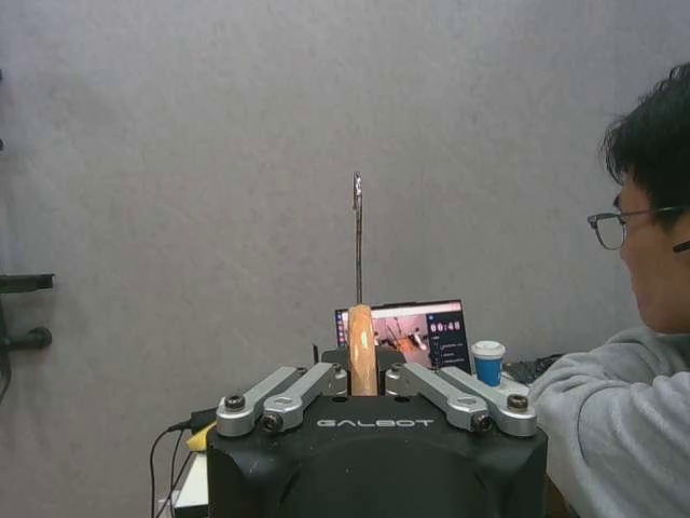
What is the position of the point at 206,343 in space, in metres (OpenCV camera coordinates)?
(-0.394, 0.241, 1.240)

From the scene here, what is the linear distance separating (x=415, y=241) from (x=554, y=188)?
1.558 ft

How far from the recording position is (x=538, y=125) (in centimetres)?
130.0

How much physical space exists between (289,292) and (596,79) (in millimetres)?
1158

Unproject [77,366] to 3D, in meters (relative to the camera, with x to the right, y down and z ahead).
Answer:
(-0.757, 0.301, 1.204)

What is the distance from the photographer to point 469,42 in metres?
1.261

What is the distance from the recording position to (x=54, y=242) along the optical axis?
3.864ft

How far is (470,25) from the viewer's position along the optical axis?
4.126 ft

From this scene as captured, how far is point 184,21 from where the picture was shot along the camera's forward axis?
117.4 centimetres

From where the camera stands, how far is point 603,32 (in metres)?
1.300

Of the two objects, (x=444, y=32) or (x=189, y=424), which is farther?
(x=444, y=32)

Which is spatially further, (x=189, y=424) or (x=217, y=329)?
(x=217, y=329)

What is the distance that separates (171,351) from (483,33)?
1.322 m

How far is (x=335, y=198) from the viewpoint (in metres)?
1.252

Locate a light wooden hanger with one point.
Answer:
(360, 346)

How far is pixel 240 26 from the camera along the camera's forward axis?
3.906ft

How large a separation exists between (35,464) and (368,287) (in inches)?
42.97
